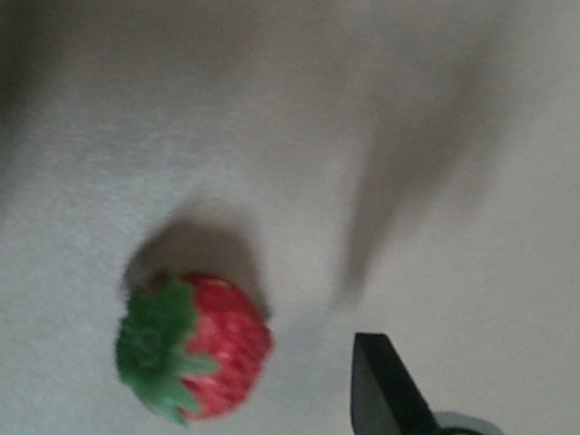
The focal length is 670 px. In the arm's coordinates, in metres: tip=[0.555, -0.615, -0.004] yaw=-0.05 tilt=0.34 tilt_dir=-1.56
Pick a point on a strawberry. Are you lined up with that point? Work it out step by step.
Strawberry: at (194, 345)
Spot straight below the gripper: (155, 373)
Gap right in the image ≈ 0.010 m
Gap up in the image ≈ 0.021 m
Image right, in the arm's axes = (cos(yaw), sin(yaw)) = (cos(-0.05), sin(-0.05)) = (0.999, -0.050)
Image up, in the arm's axes = (-sin(yaw), cos(yaw)) = (0.050, 0.999)
Move = gap right × image right + gap up × image up = 0.010 × (0.999, -0.050) + 0.021 × (0.050, 0.999) = (0.011, 0.020) m
Target = tip + move = (0.555, -0.615) + (0.011, 0.020) = (0.566, -0.595) m
Length of the move = √(0.011² + 0.020²) = 0.023 m
Lined up (within 0.02 m)? 0.023 ≥ 0.02, so no
